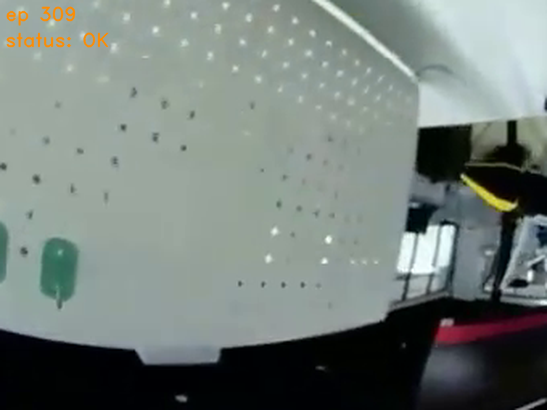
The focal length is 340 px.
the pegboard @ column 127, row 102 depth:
22 centimetres
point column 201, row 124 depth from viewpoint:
26 centimetres
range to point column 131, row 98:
22 centimetres
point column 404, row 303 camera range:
510 centimetres
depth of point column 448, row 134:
234 centimetres
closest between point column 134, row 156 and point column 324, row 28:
point column 134, row 156
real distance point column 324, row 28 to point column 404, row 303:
550 centimetres
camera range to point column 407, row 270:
482 centimetres
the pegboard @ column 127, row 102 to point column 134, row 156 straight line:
4 centimetres
